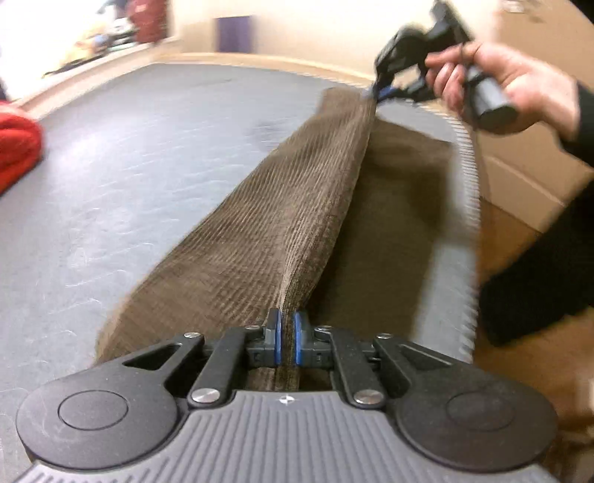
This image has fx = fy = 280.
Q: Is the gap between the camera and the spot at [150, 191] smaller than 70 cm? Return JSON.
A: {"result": true}
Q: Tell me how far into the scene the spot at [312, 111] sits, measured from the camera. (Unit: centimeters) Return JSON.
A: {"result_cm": 64.6}
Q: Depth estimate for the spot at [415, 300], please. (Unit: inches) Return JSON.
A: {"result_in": 11.1}
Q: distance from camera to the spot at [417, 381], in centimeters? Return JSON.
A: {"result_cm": 6.3}
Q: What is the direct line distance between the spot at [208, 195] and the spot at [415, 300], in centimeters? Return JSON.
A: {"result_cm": 32.1}
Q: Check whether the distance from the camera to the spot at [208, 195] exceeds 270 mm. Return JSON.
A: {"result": true}
